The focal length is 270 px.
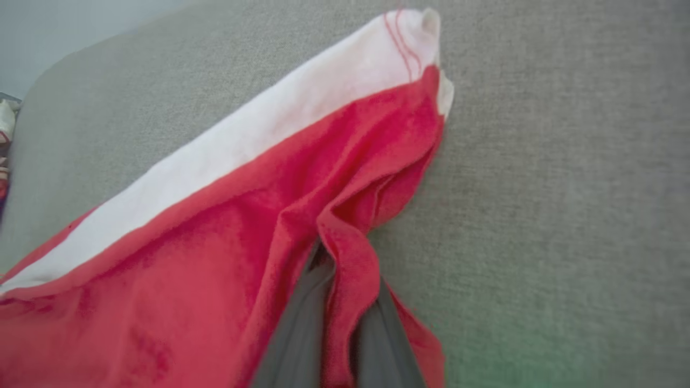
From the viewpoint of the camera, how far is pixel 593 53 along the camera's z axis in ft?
0.32

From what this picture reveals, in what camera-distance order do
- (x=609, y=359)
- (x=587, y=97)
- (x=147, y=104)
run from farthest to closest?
(x=147, y=104), (x=587, y=97), (x=609, y=359)

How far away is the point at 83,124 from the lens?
22.9 cm

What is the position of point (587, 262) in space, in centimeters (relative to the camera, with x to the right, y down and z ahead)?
(7.7, 2.2, 8.1)

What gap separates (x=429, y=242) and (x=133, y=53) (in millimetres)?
303

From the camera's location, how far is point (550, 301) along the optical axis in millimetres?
82

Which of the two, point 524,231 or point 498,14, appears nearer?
point 524,231

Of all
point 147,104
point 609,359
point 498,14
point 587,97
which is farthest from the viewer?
point 147,104

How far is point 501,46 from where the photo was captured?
112 millimetres

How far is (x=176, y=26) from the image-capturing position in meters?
0.23

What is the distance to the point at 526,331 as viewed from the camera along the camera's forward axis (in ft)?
0.27

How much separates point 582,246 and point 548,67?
70 mm

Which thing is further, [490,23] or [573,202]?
[490,23]

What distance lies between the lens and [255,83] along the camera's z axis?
0.519 feet

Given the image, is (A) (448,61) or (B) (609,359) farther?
(A) (448,61)

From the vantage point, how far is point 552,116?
9.6 centimetres

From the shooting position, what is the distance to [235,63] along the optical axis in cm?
17.1

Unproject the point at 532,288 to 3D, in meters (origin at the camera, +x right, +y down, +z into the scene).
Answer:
(0.062, 0.031, 0.085)

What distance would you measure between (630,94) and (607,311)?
0.249ft

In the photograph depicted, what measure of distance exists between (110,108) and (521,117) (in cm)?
29.1

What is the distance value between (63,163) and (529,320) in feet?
1.11

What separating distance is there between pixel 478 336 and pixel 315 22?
0.18m

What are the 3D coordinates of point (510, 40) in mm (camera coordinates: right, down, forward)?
(72, -66, 111)
